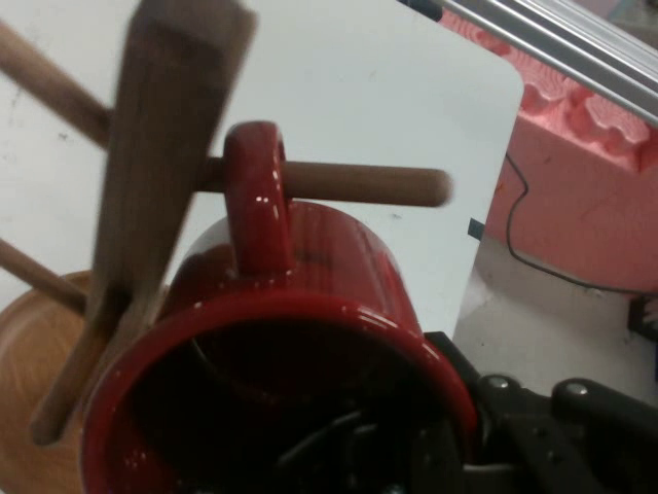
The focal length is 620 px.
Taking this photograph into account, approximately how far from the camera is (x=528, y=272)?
4.336ft

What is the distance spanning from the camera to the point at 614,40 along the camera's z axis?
2.653 ft

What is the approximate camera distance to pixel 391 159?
1.737 feet

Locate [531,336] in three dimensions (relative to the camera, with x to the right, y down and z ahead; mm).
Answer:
(408, 182, 1269)

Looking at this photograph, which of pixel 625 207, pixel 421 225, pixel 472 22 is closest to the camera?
pixel 421 225

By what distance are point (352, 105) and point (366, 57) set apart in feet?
0.193

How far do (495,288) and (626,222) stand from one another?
0.284 metres

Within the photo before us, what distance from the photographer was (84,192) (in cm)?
43.3

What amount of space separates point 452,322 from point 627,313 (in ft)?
3.378

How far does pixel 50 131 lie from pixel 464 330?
947 millimetres

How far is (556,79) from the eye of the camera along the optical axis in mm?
985

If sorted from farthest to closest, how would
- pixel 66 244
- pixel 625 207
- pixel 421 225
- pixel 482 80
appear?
pixel 625 207 > pixel 482 80 > pixel 421 225 > pixel 66 244

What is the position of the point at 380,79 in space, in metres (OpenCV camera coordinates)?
(0.046, -0.150, 0.562)

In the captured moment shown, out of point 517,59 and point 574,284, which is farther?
point 574,284

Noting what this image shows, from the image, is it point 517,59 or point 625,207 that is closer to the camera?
point 517,59

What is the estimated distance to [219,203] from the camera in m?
0.464

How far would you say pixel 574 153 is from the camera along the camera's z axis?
1006 mm

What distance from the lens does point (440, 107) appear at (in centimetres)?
57.1

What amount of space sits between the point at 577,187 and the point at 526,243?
21.5 cm

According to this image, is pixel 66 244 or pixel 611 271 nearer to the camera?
pixel 66 244

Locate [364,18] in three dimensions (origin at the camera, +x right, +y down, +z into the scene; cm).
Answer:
(3.3, -21.4, 58.7)

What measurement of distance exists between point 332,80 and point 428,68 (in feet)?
0.331

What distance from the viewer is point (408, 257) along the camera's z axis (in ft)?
1.623
